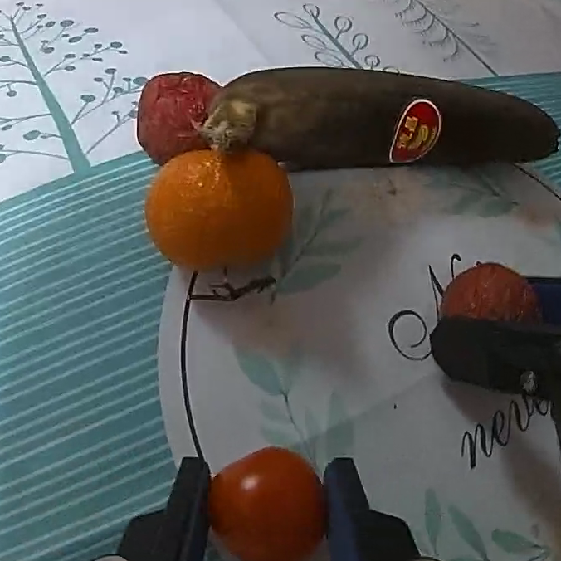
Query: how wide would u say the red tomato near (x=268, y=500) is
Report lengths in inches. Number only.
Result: 1.0
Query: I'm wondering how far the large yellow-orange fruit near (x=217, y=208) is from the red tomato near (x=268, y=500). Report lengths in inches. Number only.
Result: 2.7
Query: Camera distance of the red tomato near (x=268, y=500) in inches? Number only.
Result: 4.3
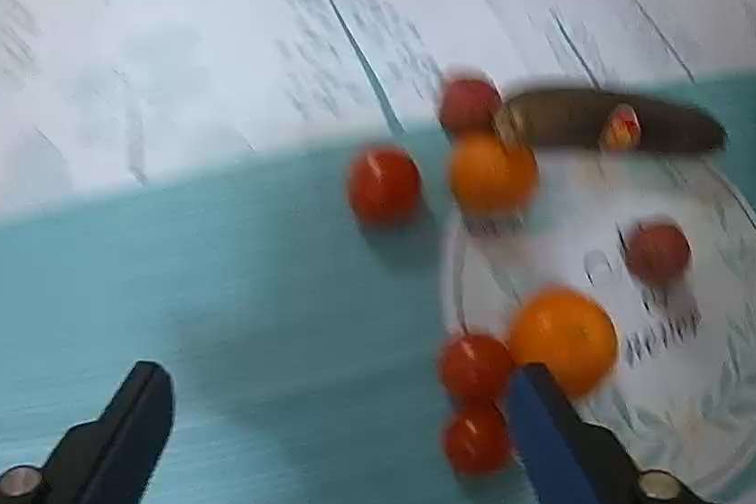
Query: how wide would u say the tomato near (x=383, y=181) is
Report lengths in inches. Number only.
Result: 1.2
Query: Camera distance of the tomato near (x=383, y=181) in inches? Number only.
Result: 9.0
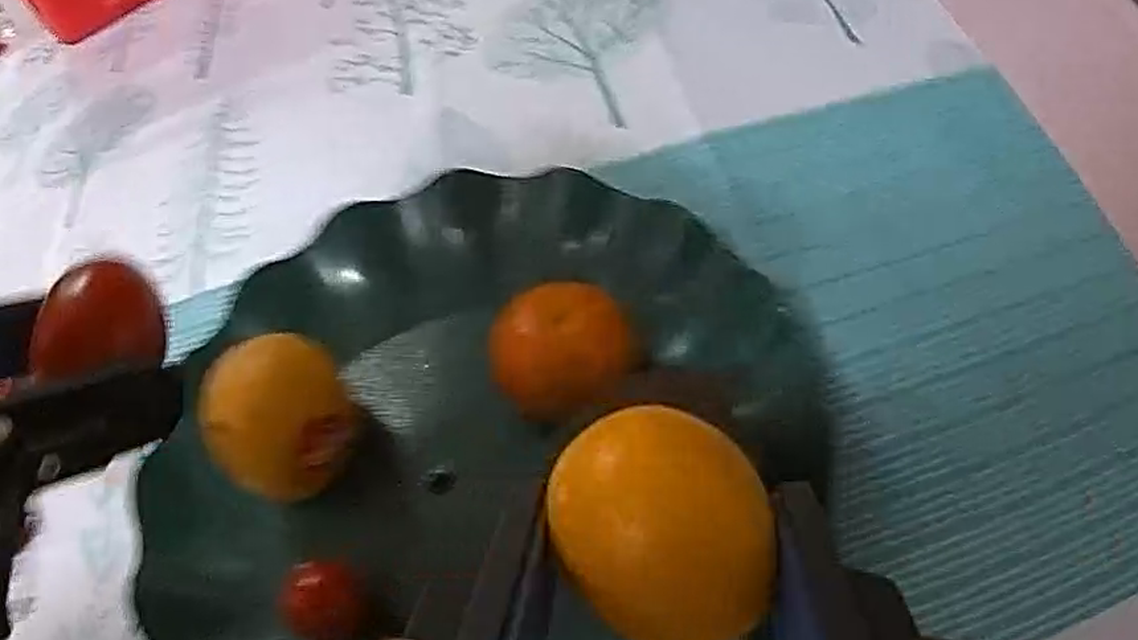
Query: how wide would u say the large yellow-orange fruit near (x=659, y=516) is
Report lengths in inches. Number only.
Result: 1.2
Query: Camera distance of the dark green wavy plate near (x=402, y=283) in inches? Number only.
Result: 11.6
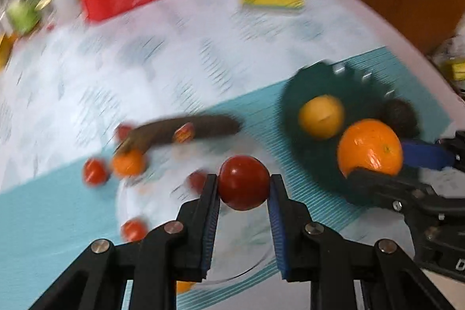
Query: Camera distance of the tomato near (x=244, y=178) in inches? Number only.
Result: 4.4
